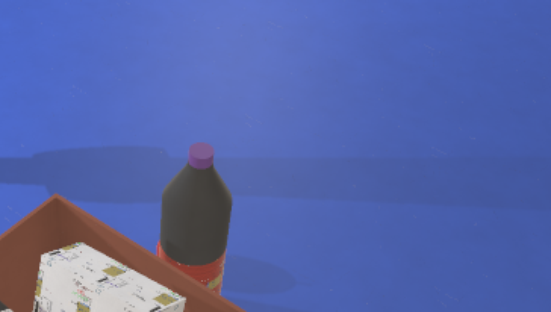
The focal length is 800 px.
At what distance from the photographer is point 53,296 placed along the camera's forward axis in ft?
2.876

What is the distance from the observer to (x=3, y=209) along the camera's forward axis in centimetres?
124.9

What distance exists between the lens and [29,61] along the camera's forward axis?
1552 mm

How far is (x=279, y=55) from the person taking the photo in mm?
1673

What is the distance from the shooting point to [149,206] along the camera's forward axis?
129.8 cm
